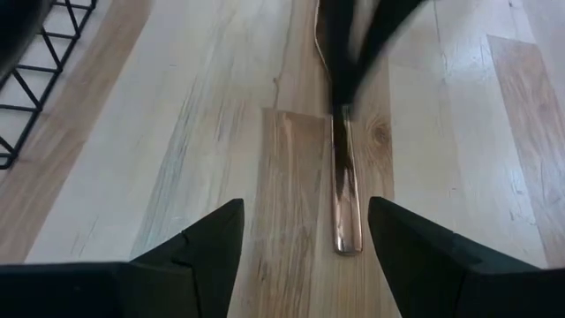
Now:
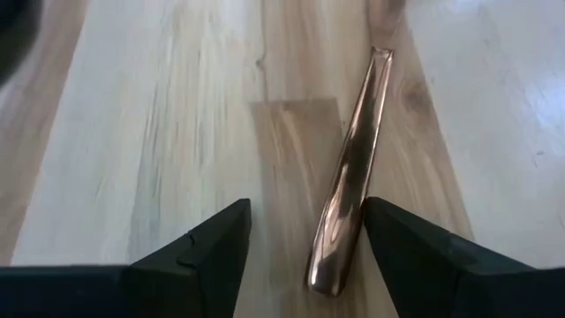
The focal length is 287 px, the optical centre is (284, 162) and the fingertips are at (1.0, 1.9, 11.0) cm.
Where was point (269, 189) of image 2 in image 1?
[264, 171]
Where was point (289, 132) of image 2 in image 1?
[286, 134]
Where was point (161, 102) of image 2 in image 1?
[196, 92]
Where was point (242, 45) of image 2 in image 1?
[265, 64]
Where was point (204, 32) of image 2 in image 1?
[239, 47]
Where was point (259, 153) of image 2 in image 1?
[262, 146]
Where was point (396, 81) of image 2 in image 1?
[370, 118]
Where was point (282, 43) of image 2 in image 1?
[294, 70]
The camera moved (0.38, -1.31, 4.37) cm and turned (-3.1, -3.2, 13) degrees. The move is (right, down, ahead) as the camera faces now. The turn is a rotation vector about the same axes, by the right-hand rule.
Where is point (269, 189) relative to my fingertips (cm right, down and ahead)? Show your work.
Match in image 1: (264, 171)
Lens distortion: small
With the camera's turn undone = (264, 171) rotated by (3.1, 3.2, -13) degrees = (281, 158)
Parallax in y = 158 - 189 = -31 px
Pixels from centre = 158 - 162 = -4 px
Depth = (focal length * move down - pixels from centre * move ahead) / parallax = (287 * (-1.31) - (-4) * 4.37) / (-31) = (-375.97 - (-17.48)) / (-31) = -358.49 / (-31) = 11.6 cm
Right of the camera = (x - centre x) * depth / focal length = (269 - 284) * 11.6 / 287 = -0.6 cm
Down from the camera = (y - centre y) * depth / focal length = (189 - 162) * 11.6 / 287 = 1.1 cm
Offset = (right, down, depth) - fingertips = (-0.6, 1.1, 11.6) - (1.0, 1.9, 11.0) = (-1.6, -0.8, 0.6) cm
Would the fingertips close on that exact spot? maybe
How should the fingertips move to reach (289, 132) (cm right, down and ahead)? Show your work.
Match in image 1: (286, 134)
Lens distortion: small
With the camera's turn undone = (286, 134) rotated by (3.1, 3.2, -13) degrees = (294, 117)
Parallax in y = 117 - 132 = -15 px
Pixels from centre = 117 - 162 = -45 px
Depth = (focal length * move down - pixels from centre * move ahead) / parallax = (287 * (-1.31) - (-45) * 4.37) / (-15) = (-375.97 - (-196.65)) / (-15) = -179.32 / (-15) = 12.0 cm
Right of the camera = (x - centre x) * depth / focal length = (289 - 284) * 12.0 / 287 = 0.2 cm
Down from the camera = (y - centre y) * depth / focal length = (132 - 162) * 12.0 / 287 = -1.3 cm
Offset = (right, down, depth) - fingertips = (0.2, -1.3, 12.0) - (1.0, 1.9, 11.0) = (-0.8, -3.2, 1.0) cm
Would the fingertips close on that exact spot? no
